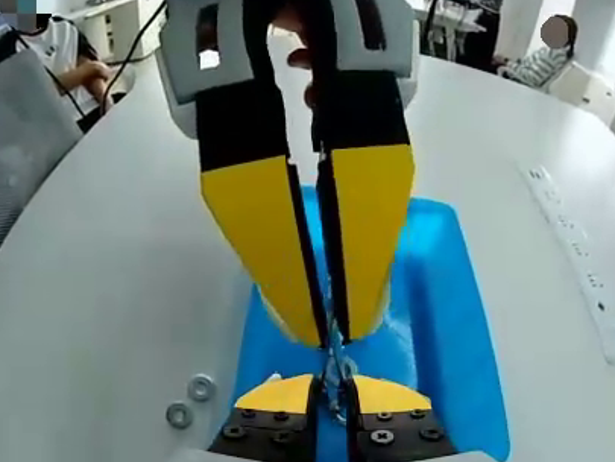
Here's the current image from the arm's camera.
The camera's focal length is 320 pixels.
Taking depth into account, the spot at pixel (428, 58) and the spot at pixel (94, 88) are 96 centimeters apart.
Compared with the spot at pixel (463, 301), the spot at pixel (140, 20) is farther from the lens by 221 centimeters.
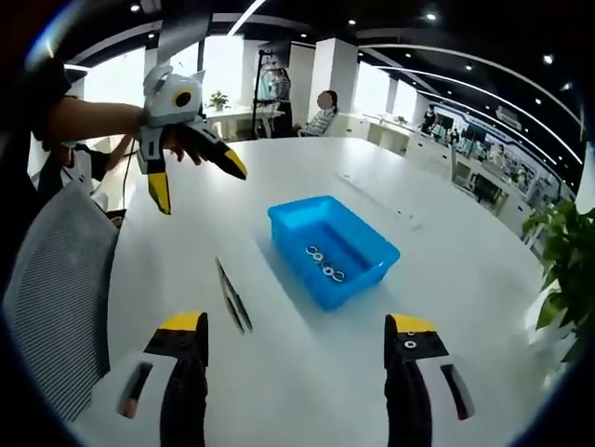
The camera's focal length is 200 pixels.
Taking depth into account, the spot at pixel (403, 294) and the spot at pixel (357, 272) are 8 centimeters apart.
Compared with the spot at pixel (191, 169), the spot at pixel (279, 157) is farther from the lens by 12 centimeters.
